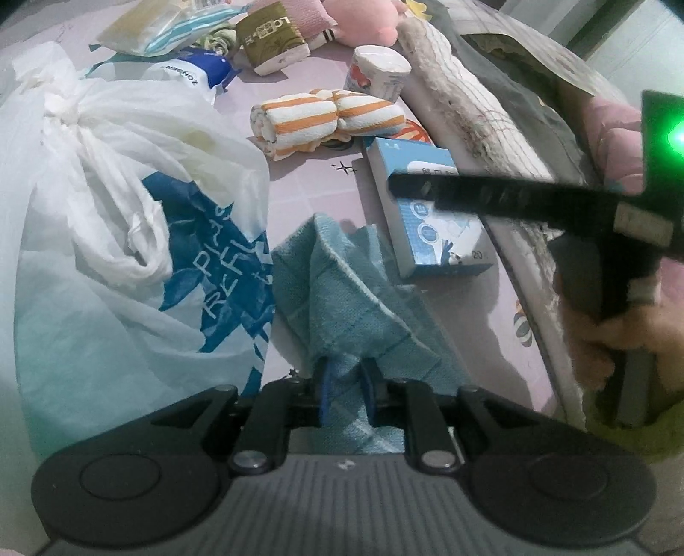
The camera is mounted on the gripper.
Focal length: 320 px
Q: Does the pink bed sheet at pixel column 307, row 180 lie beyond 20 inches of the camera? (Y/N)
A: N.
Q: What is the true 3D distance from the light blue box at pixel column 432, row 231 to the pink bed sheet at pixel column 307, row 180 in inches? Reply in plain English.
A: Straight line: 3.7 inches.
Q: So which is further, point column 473, row 39 or the light blue box at pixel column 432, row 231? Reply in plain English.
A: Point column 473, row 39, it's more distant.
Q: What depth does the camera see point column 478, row 477 at in inches? Reply in plain English.
A: 2.0 inches from the camera.
Q: What's the range from the camera to point column 471, row 315 in inches? Reply in plain English.
A: I'd say 8.9 inches.
Q: Tell me if point column 287, row 408 is nearer to the camera than 5 inches. (Y/N)
A: Y.
Q: Estimate the true distance between point column 471, row 315 and point column 118, row 122. Report lengths in inches. Reply in plain English.
A: Estimated: 9.5 inches.
Q: Quick one: depth of point column 118, row 122 in inches? Reply in plain English.
A: The camera is 3.3 inches from point column 118, row 122.
